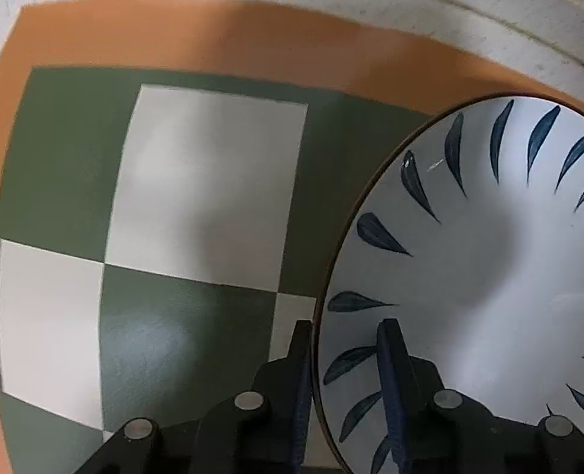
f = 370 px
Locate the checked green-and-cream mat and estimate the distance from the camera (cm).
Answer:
(198, 199), 14.1 centimetres
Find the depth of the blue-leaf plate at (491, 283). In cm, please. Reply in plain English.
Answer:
Seen from the camera, the blue-leaf plate at (491, 283) lies at a depth of 13.4 centimetres.
